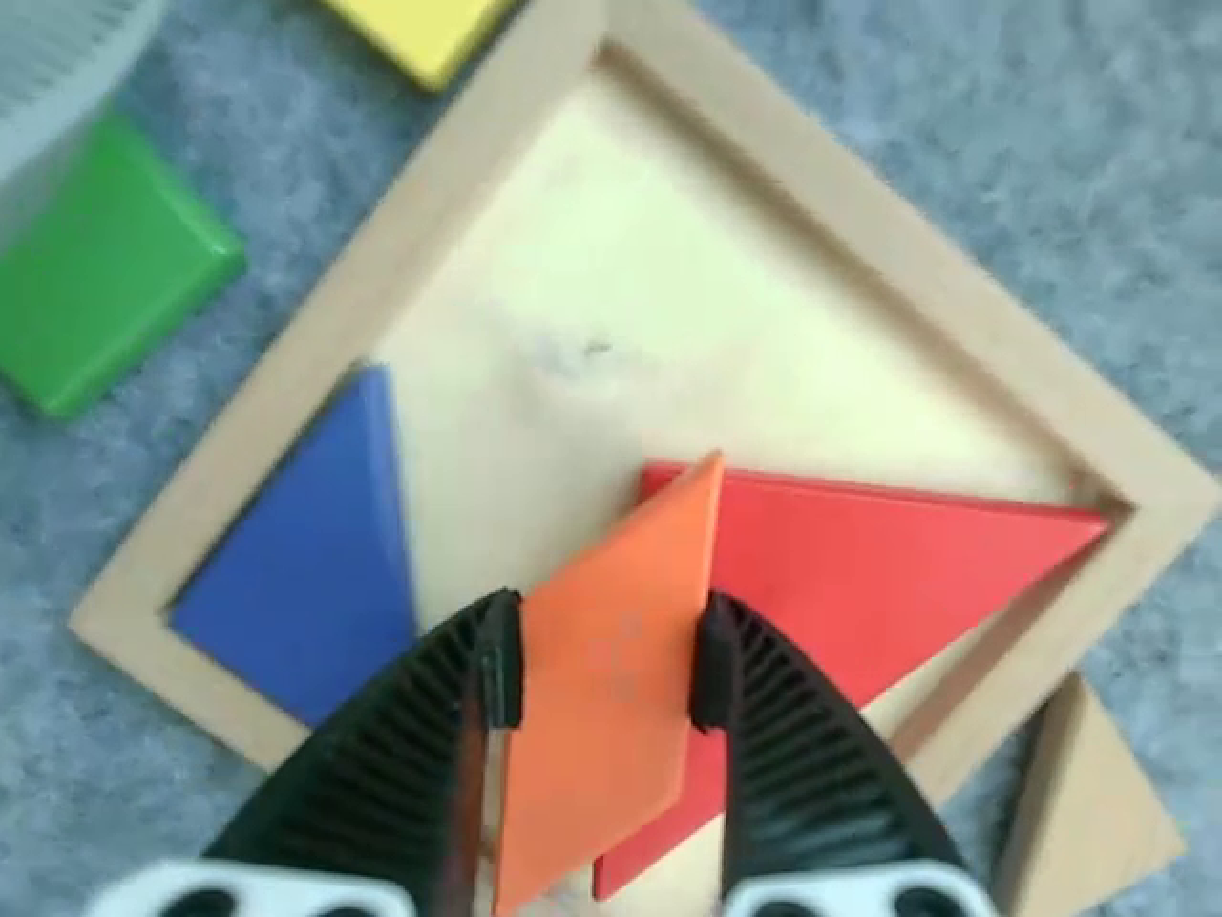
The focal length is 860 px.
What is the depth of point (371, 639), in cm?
12.1
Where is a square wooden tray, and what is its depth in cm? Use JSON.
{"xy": [879, 258], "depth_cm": 11.8}
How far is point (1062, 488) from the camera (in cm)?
12.6
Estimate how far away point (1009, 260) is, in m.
0.124
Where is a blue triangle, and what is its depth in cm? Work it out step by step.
Position in the image: (308, 575)
Edge pixels: (262, 487), (412, 603)
Apparent size = sqrt((412 - 262)^2 + (603 - 487)^2) = 190 px
Physical size: about 2.6 cm
Depth = focal length * physical size / apparent size = 860 * 2.6 / 190 = 11.8 cm
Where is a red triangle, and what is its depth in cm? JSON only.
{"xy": [879, 554], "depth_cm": 12.2}
